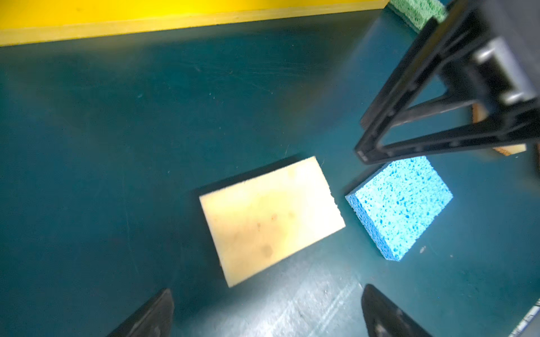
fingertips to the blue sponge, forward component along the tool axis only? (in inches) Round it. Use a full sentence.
Moving straight along its axis, the tool tip reaches the level of the blue sponge after 4 inches.
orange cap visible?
No
